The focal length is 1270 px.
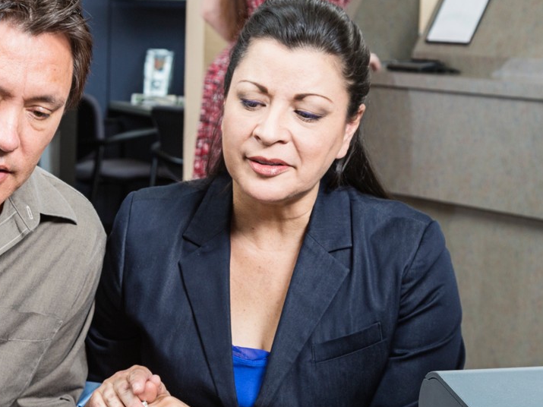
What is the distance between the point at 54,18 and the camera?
1599 mm

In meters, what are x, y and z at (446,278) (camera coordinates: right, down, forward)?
(0.24, 0.11, 1.83)

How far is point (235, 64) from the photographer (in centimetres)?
194

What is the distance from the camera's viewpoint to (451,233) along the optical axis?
3.95 m

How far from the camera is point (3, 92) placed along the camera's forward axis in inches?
61.8

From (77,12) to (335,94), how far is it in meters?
0.43

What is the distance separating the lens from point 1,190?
160 centimetres

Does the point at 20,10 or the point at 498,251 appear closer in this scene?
the point at 20,10

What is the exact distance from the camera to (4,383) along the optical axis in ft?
5.44

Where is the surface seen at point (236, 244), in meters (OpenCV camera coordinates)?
(-0.05, 0.06, 1.89)

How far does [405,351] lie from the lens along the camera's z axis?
179 centimetres

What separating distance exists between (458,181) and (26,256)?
7.66 ft

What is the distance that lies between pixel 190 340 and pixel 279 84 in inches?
15.6

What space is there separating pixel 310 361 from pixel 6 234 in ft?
1.49

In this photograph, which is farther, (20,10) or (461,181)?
(461,181)

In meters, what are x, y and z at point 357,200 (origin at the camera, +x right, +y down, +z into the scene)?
(0.13, 0.00, 1.92)

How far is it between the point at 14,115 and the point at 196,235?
15.4 inches

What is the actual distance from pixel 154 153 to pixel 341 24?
12.0 feet

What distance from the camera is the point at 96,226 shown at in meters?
1.79

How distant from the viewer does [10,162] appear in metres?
1.58

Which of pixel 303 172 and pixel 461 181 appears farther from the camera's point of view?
pixel 461 181
